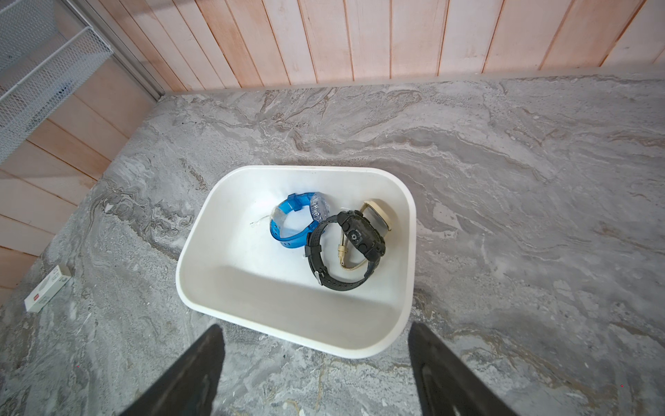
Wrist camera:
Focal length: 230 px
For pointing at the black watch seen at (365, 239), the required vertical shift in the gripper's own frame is down.
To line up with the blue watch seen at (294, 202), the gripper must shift left.
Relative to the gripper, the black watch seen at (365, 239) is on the right.
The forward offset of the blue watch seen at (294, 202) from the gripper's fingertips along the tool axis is 21.4 centimetres.
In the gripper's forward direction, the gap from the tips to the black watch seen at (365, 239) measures 12.2 centimetres.
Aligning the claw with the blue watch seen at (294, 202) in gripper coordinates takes 3.5 centimetres left and 4.7 centimetres down.
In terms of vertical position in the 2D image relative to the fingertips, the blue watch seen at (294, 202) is further up.
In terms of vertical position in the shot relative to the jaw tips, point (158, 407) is further down.
